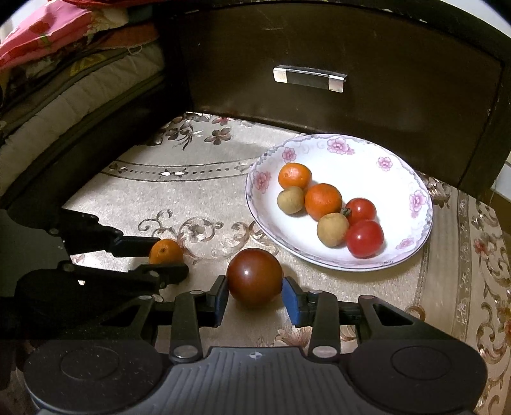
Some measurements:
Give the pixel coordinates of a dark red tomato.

(x=255, y=279)

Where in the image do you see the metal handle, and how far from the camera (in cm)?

(x=309, y=78), 24 cm

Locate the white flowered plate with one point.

(x=399, y=172)

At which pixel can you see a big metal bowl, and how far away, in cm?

Not visible

